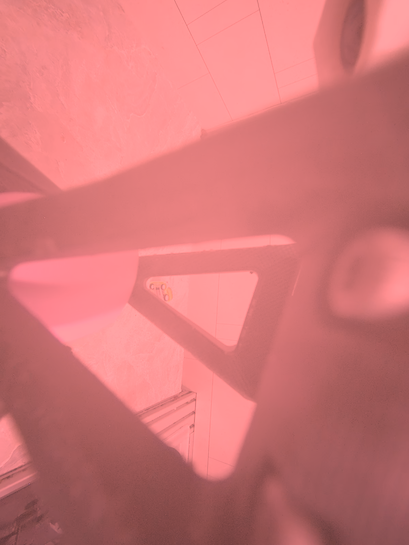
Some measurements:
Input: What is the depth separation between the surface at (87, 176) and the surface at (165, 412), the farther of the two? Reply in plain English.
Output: The gap is 11.3 centimetres.
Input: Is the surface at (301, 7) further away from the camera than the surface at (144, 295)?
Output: yes
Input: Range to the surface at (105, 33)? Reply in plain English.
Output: Maybe 39.2 centimetres.
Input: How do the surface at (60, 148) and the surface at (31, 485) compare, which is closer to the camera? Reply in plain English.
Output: I'd say the surface at (31, 485).
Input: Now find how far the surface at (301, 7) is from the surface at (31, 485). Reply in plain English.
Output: Somewhere around 82.3 centimetres.
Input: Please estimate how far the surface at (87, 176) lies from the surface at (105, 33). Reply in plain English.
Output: It's about 26.5 centimetres.
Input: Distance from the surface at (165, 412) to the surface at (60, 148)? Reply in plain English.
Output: Looks like 49.3 centimetres.
